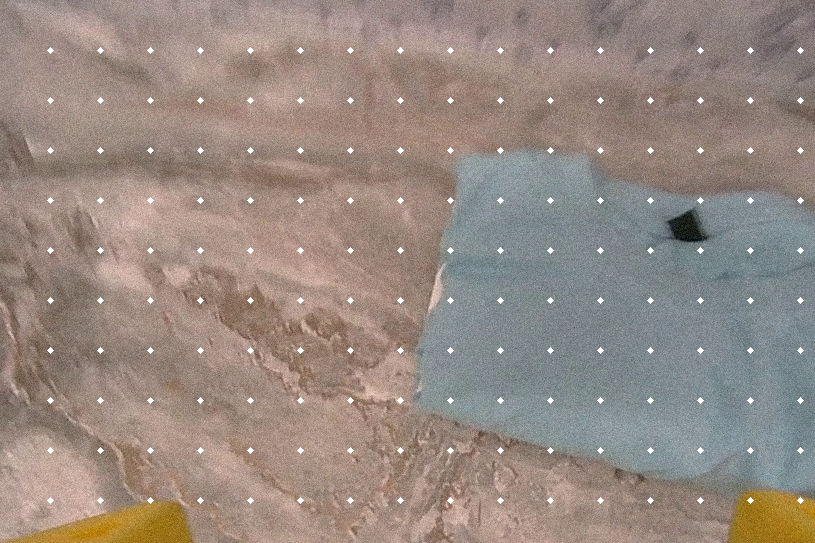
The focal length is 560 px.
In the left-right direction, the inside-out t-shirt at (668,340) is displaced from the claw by 10.2 cm to the right.
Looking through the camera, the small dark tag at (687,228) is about 28.7 cm away.
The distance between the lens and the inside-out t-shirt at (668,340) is 26.6 cm.
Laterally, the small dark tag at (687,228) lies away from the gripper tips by 12.1 cm to the right.
